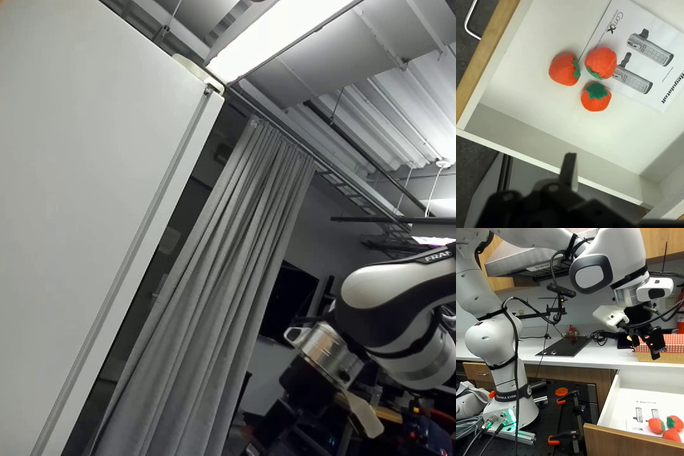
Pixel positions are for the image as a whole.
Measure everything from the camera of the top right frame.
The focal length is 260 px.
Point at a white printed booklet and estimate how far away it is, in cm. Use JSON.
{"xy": [673, 67], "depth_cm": 48.8}
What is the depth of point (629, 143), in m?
0.584
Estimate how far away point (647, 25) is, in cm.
43.6
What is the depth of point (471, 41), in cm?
109.0
